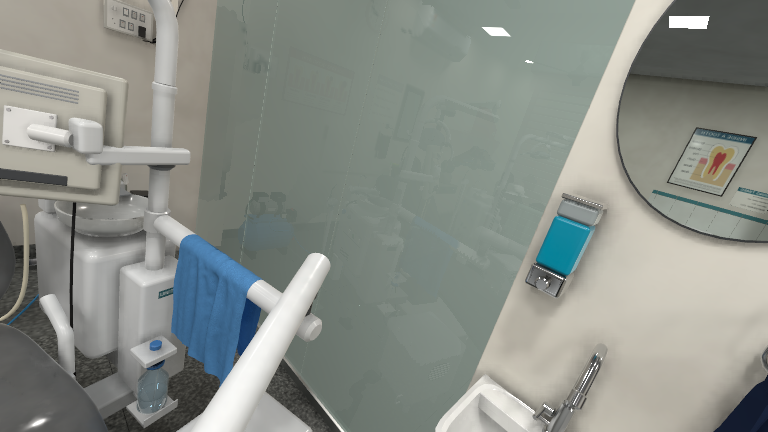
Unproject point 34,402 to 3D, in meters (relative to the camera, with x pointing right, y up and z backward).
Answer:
(-0.858, -0.458, -0.779)

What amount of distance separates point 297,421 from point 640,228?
1.11 metres

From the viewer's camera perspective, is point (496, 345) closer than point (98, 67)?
Yes

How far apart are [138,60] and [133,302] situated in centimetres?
180.8

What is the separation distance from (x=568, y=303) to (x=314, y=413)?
4.507 ft

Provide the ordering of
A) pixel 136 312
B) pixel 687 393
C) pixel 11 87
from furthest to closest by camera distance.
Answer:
pixel 136 312 > pixel 11 87 > pixel 687 393

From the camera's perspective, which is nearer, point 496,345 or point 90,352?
point 496,345

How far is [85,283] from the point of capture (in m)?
1.01

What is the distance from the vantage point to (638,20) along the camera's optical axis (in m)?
0.58

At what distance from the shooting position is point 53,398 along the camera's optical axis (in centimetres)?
80.0

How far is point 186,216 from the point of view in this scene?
8.212ft

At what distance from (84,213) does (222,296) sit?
0.76m

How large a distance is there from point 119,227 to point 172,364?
0.56 m

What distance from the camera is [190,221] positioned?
8.332 feet

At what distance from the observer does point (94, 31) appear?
1870 mm

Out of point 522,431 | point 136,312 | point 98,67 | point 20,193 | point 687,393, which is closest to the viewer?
point 687,393

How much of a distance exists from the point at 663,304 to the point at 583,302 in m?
0.13

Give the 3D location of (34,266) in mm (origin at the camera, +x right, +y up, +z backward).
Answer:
(-2140, -309, -1944)

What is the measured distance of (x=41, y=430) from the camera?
733mm

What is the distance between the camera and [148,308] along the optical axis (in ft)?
3.45

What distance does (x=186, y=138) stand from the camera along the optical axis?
2.30m

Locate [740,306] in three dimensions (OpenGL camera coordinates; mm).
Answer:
(574, -146, -511)
